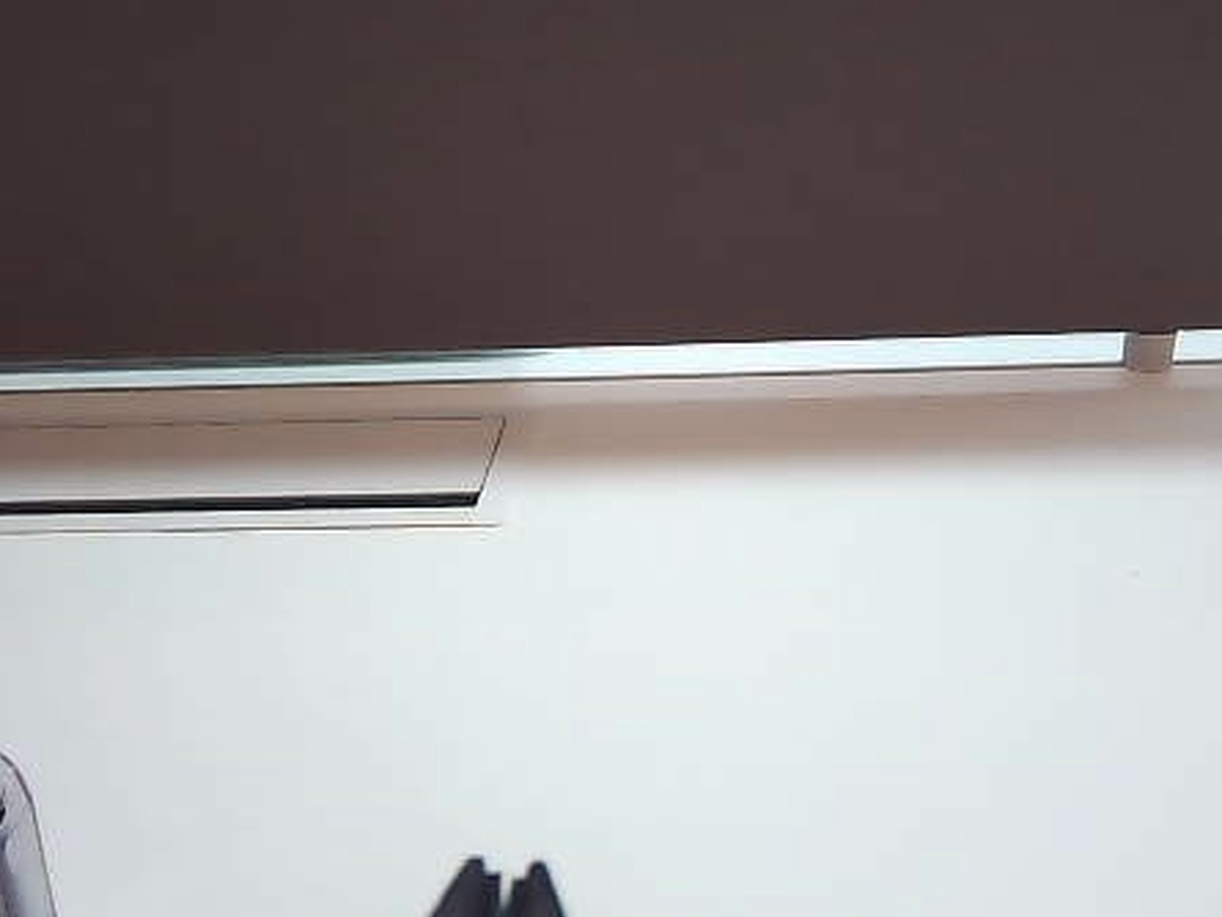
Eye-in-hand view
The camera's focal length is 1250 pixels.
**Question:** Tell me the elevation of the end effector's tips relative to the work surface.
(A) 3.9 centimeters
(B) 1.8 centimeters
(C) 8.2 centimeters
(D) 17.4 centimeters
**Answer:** (D)

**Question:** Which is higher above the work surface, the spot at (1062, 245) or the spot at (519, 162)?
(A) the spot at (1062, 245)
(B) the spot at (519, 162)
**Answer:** (B)

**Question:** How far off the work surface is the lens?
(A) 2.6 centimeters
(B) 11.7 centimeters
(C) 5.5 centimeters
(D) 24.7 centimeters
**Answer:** (D)

